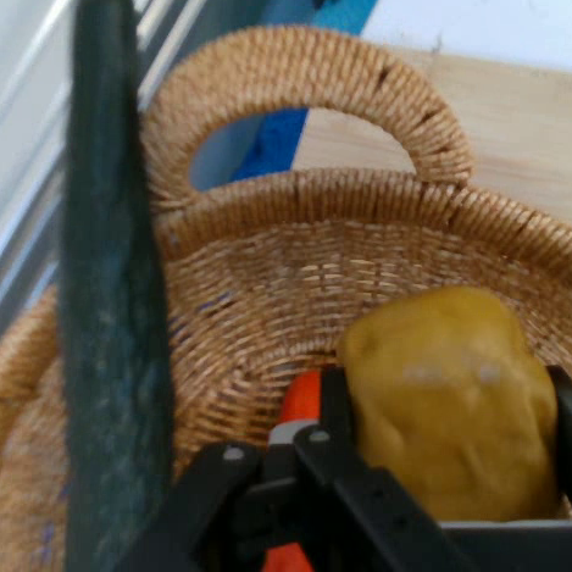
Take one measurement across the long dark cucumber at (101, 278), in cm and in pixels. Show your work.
Physical span ≈ 3.0 cm
Opposite edges: (60, 280), (161, 277)
Span in the image = sqrt((161 - 60)^2 + (280 - 277)^2) = 101 px
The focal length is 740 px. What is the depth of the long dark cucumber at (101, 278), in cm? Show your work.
Depth = focal length * physical span / span in the image = 740 * 3.0 / 101 = 22.0 cm
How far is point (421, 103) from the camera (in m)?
0.210
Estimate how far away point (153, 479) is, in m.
0.226
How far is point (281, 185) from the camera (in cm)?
24.4
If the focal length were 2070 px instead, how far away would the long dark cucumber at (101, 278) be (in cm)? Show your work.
Depth = focal length * physical span / span in the image = 2070 * 3.0 / 101 = 61.5 cm
